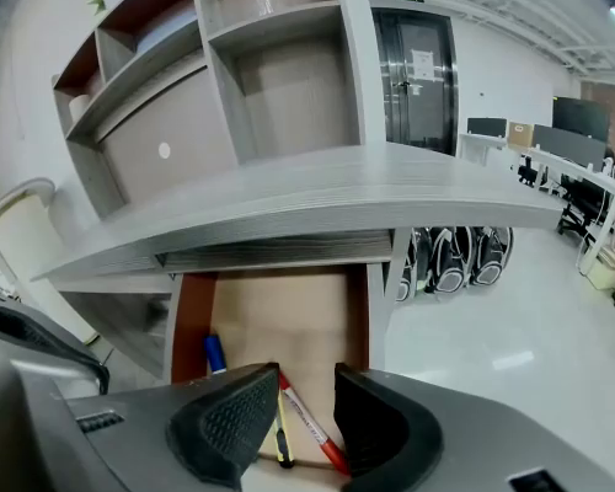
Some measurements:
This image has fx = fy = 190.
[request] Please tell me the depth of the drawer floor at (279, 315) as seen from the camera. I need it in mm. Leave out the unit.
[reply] 185
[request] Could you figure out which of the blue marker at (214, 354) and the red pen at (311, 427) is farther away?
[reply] blue marker
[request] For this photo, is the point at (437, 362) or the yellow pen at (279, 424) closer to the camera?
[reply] yellow pen at (279, 424)
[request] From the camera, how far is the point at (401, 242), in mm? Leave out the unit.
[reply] 117
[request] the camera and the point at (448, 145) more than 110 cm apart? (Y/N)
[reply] Y
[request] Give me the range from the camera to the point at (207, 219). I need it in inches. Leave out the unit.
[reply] 3
